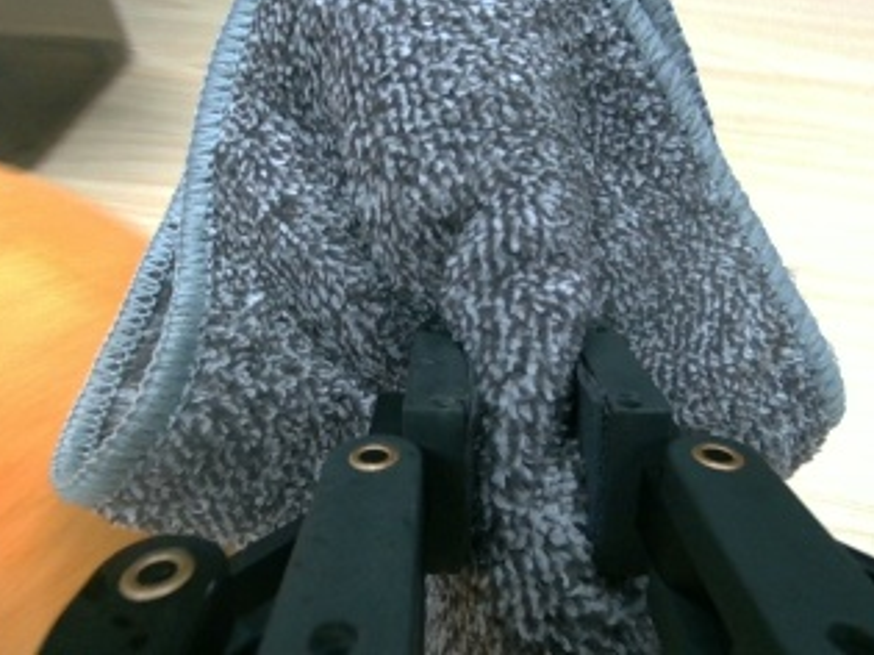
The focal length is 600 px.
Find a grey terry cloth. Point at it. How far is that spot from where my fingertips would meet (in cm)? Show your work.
Where the fingertips would meet: at (503, 368), depth ≈ 11.2 cm
Grey terry cloth: at (459, 167), depth ≈ 9.0 cm
Forward = object depth - fingertip depth = 9.0 - 11.2 = -2.2 cm
Right of the fingertips ≈ -0.8 cm
Down from the fingertips ≈ -3.2 cm
Total distance = √(forward² + right² + down²) = √((-2.2)² + (-0.8)² + (-3.2)²) = 4.0 cm
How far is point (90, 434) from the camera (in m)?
0.096
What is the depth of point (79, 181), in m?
0.276
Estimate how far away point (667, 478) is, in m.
0.070
